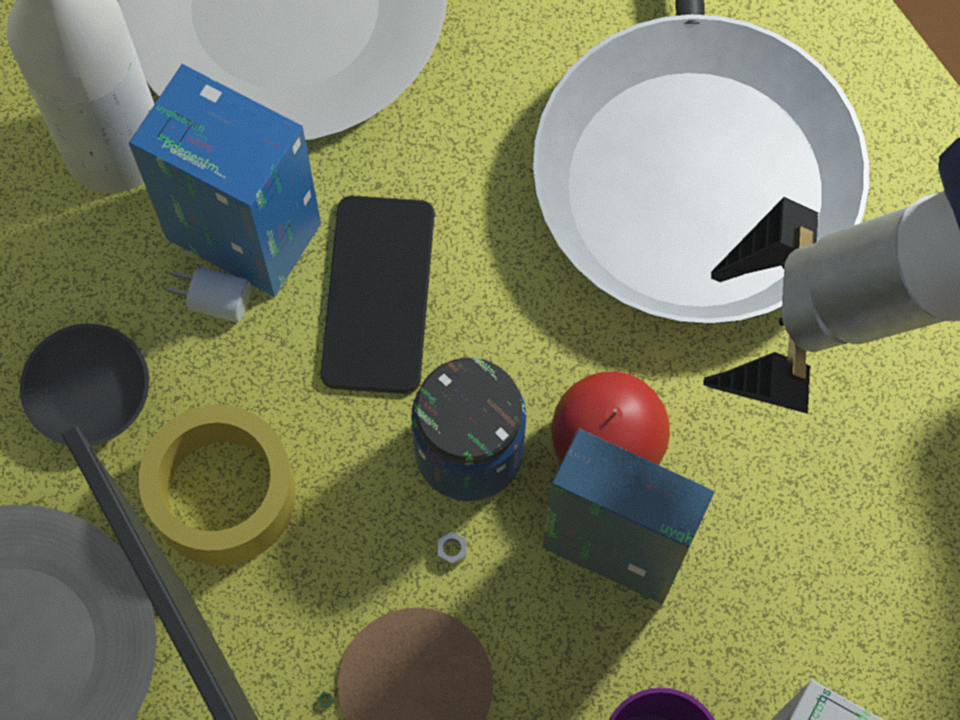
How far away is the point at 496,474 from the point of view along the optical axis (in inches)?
52.00

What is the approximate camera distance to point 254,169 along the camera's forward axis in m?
1.271

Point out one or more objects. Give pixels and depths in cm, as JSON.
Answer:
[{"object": "nut", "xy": [452, 538], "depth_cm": 135.8}]

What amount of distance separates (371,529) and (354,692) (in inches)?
4.50

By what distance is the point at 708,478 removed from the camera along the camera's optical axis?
1.382 metres

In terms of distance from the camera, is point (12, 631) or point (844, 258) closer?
point (844, 258)

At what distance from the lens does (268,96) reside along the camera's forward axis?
57.75 inches

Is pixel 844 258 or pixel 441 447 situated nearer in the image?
pixel 844 258

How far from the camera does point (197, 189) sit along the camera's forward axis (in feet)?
4.229

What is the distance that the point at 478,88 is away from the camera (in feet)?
4.845

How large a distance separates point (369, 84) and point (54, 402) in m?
0.328

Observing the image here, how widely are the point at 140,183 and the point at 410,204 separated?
200mm

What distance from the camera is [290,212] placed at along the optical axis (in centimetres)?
135.3

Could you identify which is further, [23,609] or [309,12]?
[309,12]

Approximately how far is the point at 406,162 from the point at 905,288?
51.8cm

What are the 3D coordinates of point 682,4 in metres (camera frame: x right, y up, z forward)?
(0.149, 0.262, 1.450)

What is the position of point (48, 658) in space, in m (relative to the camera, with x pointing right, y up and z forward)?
(-0.293, -0.203, 1.337)

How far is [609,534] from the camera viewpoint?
1.247 metres
